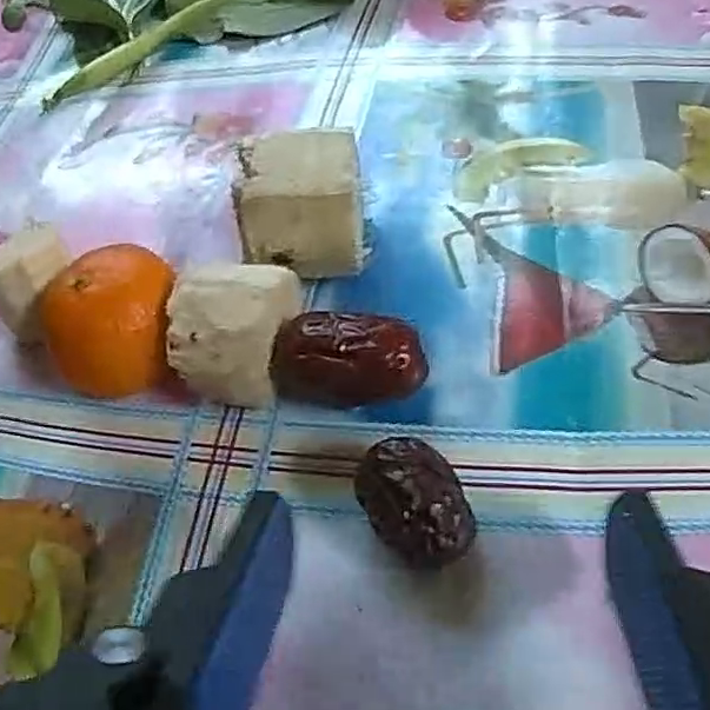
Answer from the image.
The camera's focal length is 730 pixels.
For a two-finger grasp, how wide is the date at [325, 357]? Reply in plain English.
The true width of the date at [325, 357] is 1.9 cm.
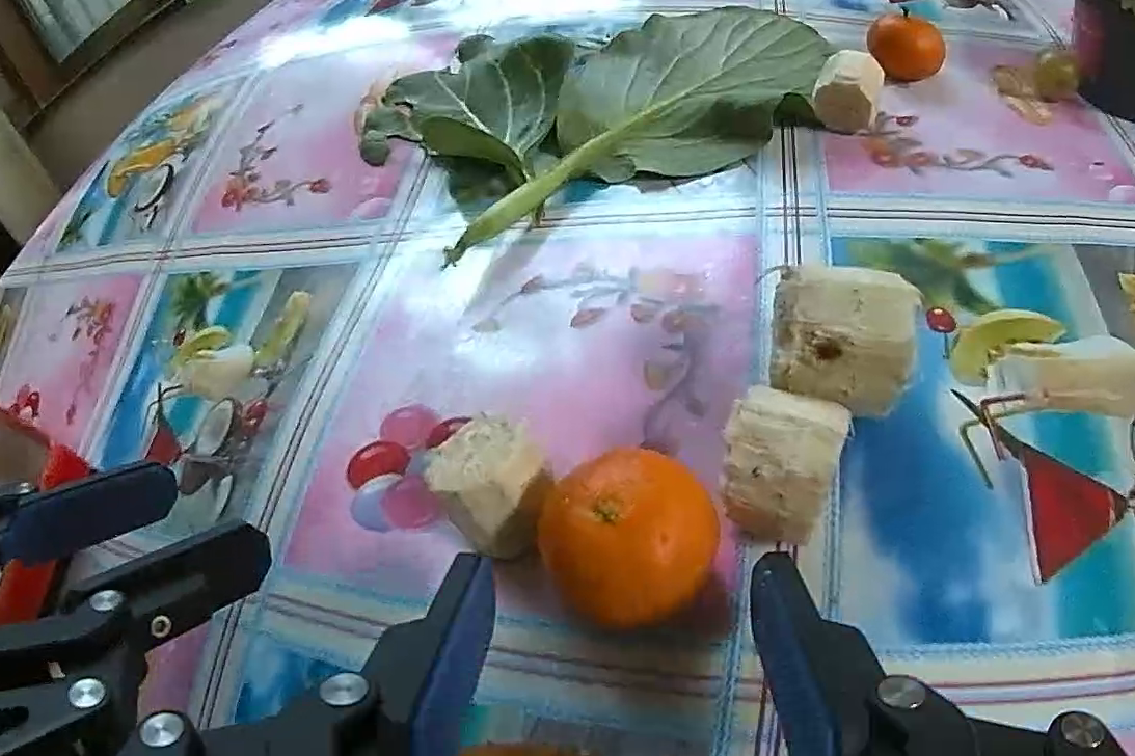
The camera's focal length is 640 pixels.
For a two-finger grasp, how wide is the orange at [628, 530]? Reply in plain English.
The true width of the orange at [628, 530] is 3.3 cm.
